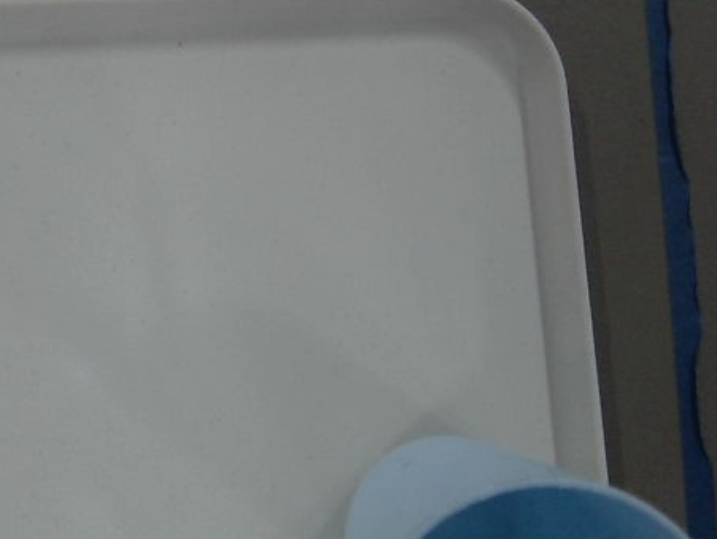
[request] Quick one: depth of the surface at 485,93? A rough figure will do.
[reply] 0.24m
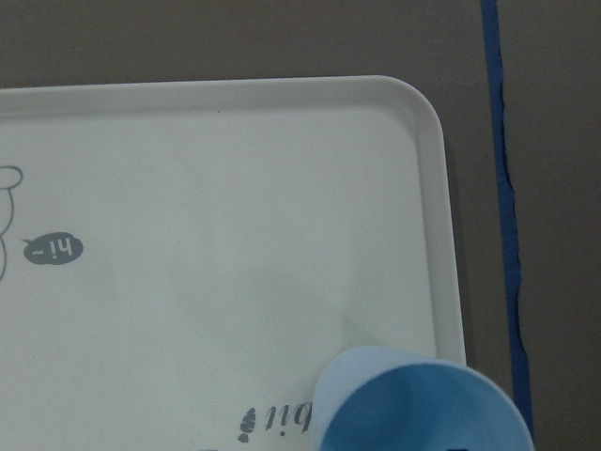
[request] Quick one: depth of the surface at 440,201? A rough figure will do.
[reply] 0.24m
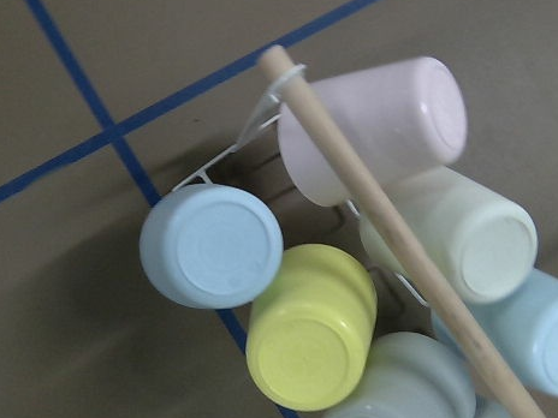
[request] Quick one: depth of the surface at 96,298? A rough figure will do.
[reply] 0.40m
